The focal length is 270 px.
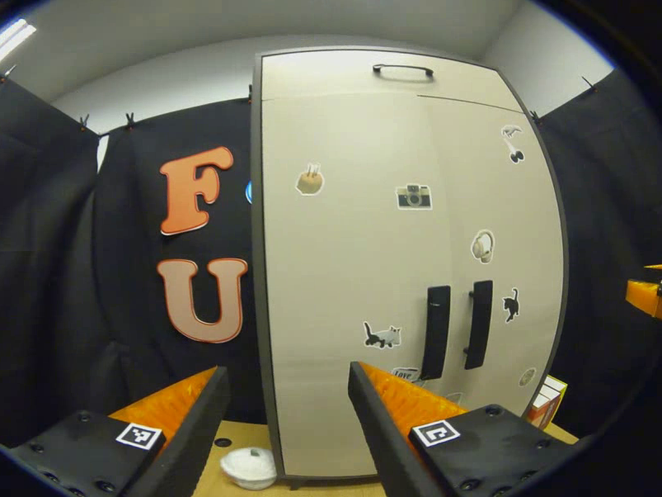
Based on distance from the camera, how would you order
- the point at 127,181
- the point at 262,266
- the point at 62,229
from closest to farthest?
the point at 262,266
the point at 62,229
the point at 127,181

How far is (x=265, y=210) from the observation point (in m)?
0.427

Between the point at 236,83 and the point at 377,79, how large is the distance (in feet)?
2.898

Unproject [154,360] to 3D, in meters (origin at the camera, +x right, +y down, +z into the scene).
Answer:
(-0.683, 0.523, 0.793)

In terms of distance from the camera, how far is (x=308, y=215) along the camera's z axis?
429 mm

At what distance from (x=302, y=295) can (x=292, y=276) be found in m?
0.040

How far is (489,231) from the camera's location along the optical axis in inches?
16.83

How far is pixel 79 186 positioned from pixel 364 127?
107.8cm

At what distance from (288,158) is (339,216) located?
0.147m

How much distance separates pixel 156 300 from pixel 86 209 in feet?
1.743

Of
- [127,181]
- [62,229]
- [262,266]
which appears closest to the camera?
[262,266]

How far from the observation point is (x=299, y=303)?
0.418 meters

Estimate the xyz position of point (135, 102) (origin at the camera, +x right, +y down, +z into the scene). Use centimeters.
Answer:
(-101.6, -91.8, 92.3)

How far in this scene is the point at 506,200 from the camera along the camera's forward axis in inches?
17.01

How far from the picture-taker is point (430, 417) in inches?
3.23

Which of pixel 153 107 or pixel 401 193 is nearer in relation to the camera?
pixel 401 193

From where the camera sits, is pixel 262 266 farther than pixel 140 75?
No

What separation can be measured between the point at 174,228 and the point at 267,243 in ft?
2.107

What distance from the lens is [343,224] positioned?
0.429m

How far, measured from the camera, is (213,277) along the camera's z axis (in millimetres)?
851

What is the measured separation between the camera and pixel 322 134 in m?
0.443

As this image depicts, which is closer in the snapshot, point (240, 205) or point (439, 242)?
point (439, 242)

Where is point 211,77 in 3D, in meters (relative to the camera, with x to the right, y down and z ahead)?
(-0.556, -0.991, 0.961)
